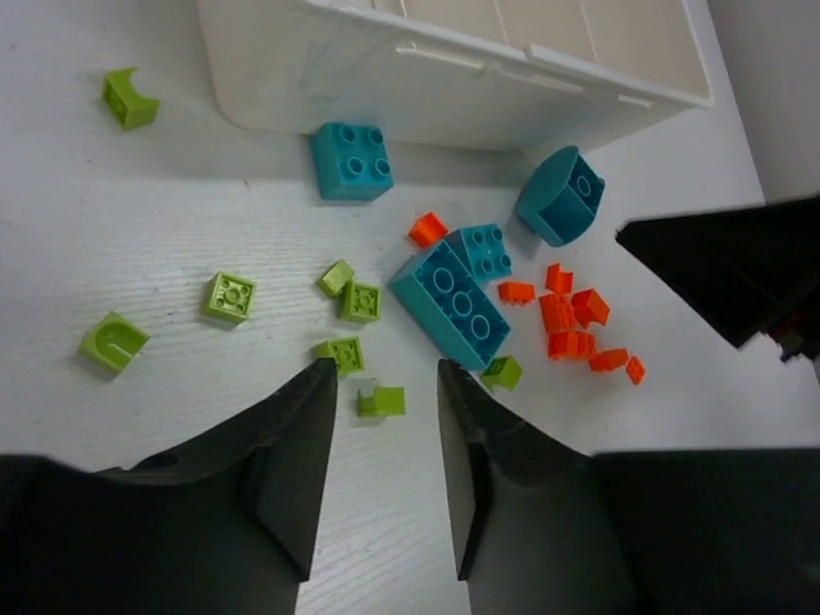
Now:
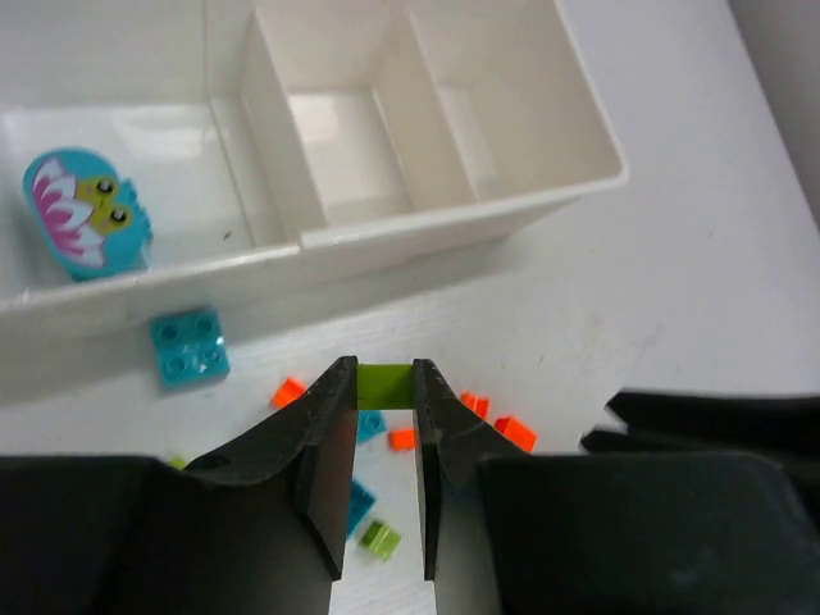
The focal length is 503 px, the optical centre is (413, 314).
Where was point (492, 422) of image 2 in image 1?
[570, 297]
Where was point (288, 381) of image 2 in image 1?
[429, 218]
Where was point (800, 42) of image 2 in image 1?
[759, 52]
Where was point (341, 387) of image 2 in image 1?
on the gripper
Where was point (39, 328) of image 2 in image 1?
[262, 82]
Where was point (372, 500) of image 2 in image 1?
[507, 329]
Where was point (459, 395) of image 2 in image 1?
[546, 268]
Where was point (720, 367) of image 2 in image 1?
hidden
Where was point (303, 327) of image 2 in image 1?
[431, 175]
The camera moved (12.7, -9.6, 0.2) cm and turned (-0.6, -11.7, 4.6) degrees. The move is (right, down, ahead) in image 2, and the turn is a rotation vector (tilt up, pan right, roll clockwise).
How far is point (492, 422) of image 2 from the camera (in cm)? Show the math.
Match in image 1: (570, 297)
Lens distortion: small
With the camera's turn undone = (570, 297) rotated by (0.6, 11.7, -4.6) degrees = (690, 272)
Parallax in x = 690 - 492 = 198 px
Pixels from centre = 690 - 413 = 277 px
Depth = (focal length * move right - pixels from centre * move ahead) / parallax = (503 * 12.7 - 277 * 0.2) / 198 = (6388.1 - 55.4) / 198 = 6332.7 / 198 = 32.0 cm
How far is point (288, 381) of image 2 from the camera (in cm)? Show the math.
Match in image 1: (429, 218)
Lens distortion: small
With the camera's turn undone = (429, 218) rotated by (0.6, 11.7, -4.6) degrees = (526, 205)
Parallax in x = 526 - 288 = 238 px
Pixels from centre = 526 - 413 = 113 px
Depth = (focal length * move right - pixels from centre * move ahead) / parallax = (503 * 12.7 - 113 * 0.2) / 238 = (6388.1 - 22.6) / 238 = 6365.5 / 238 = 26.7 cm
